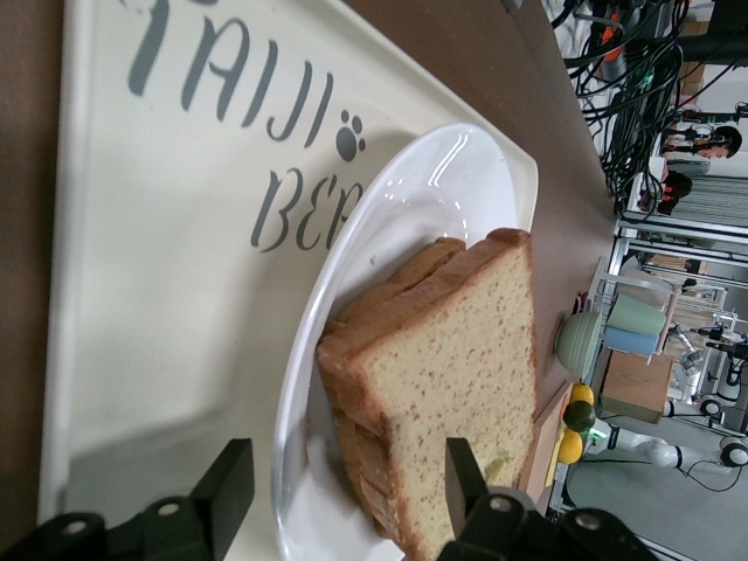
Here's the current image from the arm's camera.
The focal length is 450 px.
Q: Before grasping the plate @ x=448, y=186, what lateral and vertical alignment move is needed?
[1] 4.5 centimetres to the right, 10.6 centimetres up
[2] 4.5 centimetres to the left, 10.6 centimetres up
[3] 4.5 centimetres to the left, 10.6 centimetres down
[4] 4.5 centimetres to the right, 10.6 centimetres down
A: [1] 4.5 centimetres to the right, 10.6 centimetres up
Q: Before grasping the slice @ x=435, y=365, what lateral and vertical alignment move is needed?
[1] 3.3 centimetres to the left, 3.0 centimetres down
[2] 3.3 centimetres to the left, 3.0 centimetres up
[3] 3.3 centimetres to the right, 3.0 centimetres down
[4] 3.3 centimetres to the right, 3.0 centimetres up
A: [4] 3.3 centimetres to the right, 3.0 centimetres up
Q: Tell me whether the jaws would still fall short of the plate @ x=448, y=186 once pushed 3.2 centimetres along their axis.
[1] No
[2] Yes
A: [2] Yes
